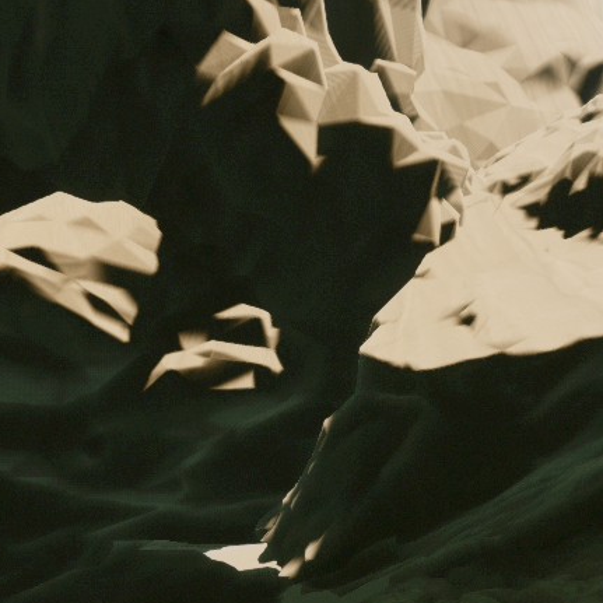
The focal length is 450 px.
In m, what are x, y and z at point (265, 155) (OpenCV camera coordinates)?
(-0.89, -3.60, 11.24)

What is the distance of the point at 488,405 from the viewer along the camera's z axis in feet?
22.3

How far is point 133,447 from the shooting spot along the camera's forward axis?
12030 mm

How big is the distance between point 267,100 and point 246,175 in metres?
1.84

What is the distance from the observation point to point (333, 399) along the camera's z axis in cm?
1349

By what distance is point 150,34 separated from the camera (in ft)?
38.1

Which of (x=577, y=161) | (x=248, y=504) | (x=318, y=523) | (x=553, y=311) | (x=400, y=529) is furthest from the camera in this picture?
(x=248, y=504)

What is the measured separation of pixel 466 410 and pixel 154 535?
13267 millimetres

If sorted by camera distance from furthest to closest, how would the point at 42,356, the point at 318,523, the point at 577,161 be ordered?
the point at 577,161 > the point at 42,356 > the point at 318,523

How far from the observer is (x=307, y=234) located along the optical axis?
11.9 metres

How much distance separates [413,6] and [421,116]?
3761 mm

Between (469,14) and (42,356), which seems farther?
(469,14)

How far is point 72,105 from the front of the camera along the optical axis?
1291 cm

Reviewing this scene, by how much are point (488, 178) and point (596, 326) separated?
10.5 metres

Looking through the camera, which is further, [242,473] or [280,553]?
[242,473]

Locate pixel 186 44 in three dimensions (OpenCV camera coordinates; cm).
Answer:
(-284, -639, 1138)

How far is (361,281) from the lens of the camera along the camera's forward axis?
12223 millimetres

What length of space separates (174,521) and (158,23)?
1544 cm

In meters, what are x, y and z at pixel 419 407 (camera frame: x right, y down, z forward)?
(2.24, 2.03, 8.38)

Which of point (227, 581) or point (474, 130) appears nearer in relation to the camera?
point (227, 581)

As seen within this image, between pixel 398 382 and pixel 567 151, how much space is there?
9.72 meters

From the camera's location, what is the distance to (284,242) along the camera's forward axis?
12038mm

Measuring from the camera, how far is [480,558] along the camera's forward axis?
14.5m
